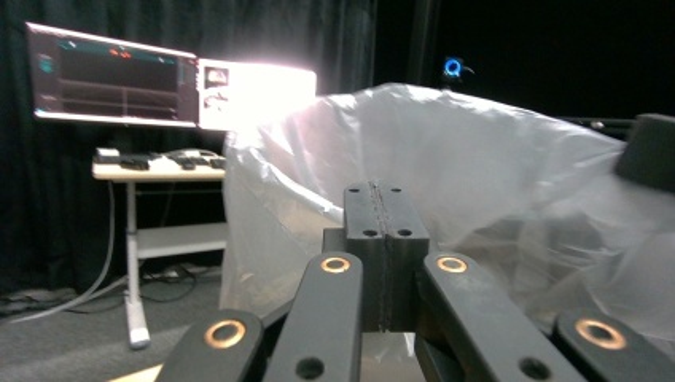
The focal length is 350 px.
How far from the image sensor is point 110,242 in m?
1.700

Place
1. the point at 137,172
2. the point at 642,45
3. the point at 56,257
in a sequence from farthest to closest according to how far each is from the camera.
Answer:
the point at 56,257, the point at 137,172, the point at 642,45

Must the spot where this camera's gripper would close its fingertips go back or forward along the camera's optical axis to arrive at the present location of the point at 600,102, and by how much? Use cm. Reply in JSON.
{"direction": "forward", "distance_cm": 87.2}

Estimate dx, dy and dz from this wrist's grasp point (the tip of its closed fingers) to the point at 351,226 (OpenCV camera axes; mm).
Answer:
(-6, 2, -25)

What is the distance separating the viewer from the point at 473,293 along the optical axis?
64 mm

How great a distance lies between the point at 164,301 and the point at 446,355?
6.352 ft

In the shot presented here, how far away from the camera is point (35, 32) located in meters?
1.296

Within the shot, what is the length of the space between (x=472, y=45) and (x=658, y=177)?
1.450m

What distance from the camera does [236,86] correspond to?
1.731 m

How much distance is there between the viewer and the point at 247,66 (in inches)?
68.19

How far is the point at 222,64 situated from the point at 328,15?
2.967ft

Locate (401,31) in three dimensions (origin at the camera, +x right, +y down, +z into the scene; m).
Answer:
(0.274, -0.690, 1.477)

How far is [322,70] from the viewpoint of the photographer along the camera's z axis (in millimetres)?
2270

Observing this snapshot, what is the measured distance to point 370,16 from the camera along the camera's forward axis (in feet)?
7.924

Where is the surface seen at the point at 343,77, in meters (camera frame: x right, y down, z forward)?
(0.035, -0.787, 2.372)

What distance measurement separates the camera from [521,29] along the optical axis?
46.82 inches

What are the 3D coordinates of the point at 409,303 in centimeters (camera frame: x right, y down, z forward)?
(1.7, 2.6, 8.2)

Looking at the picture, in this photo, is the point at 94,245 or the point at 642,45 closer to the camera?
the point at 642,45

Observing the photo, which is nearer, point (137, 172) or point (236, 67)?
point (137, 172)

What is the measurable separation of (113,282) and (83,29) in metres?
1.205

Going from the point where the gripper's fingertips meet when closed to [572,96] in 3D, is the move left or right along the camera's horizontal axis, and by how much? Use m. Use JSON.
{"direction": "right", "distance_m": 0.709}

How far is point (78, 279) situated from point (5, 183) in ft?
1.741

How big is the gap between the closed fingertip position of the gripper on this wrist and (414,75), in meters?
1.484

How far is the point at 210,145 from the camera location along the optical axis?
6.273ft

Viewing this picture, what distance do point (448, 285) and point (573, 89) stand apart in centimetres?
125.1

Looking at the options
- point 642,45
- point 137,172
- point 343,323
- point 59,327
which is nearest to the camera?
point 343,323

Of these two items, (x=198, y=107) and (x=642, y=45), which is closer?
(x=642, y=45)
